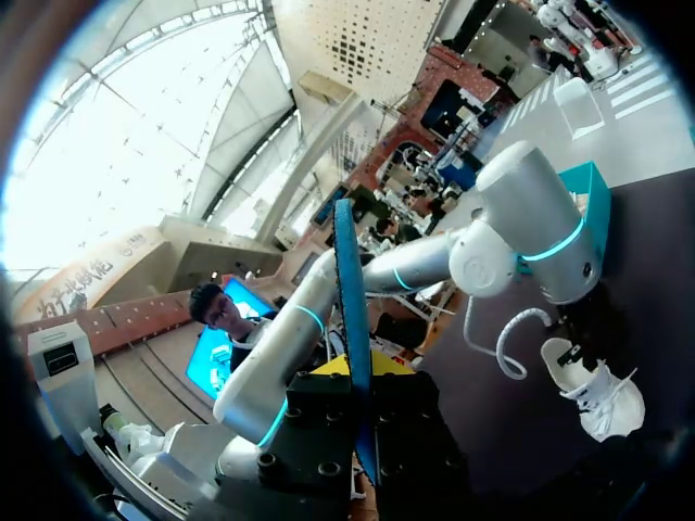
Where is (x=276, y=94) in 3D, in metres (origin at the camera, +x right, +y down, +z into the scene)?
(-2.755, -5.422, 5.313)

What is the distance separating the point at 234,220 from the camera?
21.990 ft

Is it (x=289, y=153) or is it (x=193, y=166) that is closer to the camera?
(x=193, y=166)

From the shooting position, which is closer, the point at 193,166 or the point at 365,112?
the point at 193,166

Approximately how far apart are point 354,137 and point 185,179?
5354 mm

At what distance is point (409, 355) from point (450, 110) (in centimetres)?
652.8

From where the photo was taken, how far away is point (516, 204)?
0.184 m

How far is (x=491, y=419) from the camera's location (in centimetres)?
41.0

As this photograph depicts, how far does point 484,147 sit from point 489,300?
18.382 feet

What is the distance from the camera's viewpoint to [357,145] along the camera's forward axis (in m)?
6.820

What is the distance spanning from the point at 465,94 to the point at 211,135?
713.7 centimetres

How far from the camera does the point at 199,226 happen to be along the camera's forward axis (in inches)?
201.42

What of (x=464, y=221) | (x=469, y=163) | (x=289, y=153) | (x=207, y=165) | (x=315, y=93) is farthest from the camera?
(x=289, y=153)

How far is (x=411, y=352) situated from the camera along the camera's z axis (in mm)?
2322

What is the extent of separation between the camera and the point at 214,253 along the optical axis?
206.09 inches

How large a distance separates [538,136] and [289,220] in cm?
755.5

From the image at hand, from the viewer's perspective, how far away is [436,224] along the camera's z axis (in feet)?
16.072

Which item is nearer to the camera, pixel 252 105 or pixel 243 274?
pixel 252 105

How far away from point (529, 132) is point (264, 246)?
7954 mm

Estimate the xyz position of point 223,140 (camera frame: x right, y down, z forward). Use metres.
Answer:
(-3.935, -3.536, 4.790)

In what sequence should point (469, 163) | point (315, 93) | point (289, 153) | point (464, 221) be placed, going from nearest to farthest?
1. point (464, 221)
2. point (469, 163)
3. point (315, 93)
4. point (289, 153)

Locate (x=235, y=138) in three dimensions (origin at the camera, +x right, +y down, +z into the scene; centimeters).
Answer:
(-376.0, -375.6, 513.8)

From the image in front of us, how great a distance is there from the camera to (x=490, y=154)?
13.452ft
